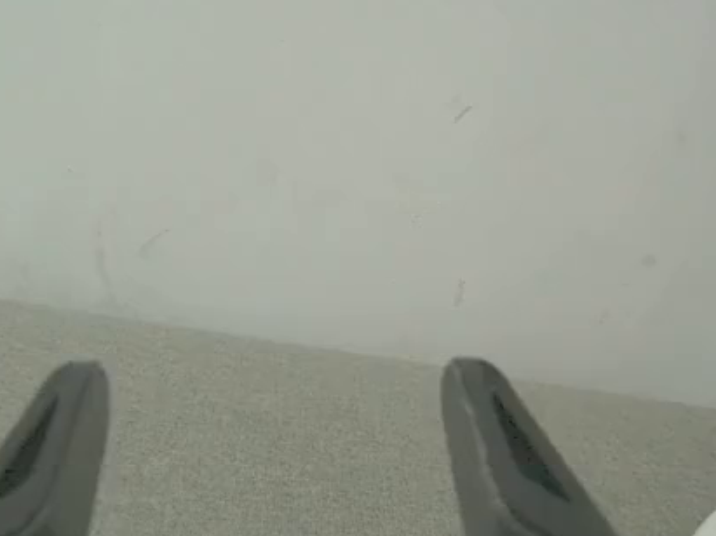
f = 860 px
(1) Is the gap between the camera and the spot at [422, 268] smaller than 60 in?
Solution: Yes.
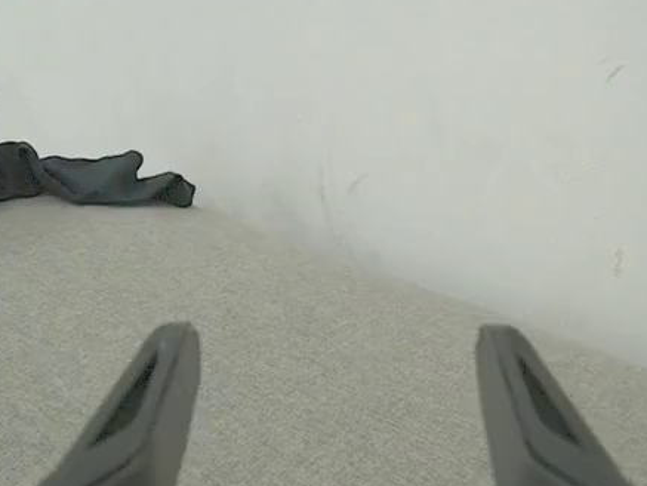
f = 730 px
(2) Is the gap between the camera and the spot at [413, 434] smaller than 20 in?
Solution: Yes.
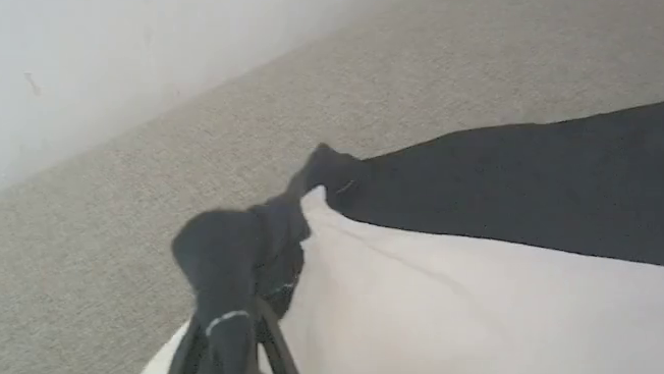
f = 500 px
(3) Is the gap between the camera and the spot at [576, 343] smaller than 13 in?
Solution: Yes.
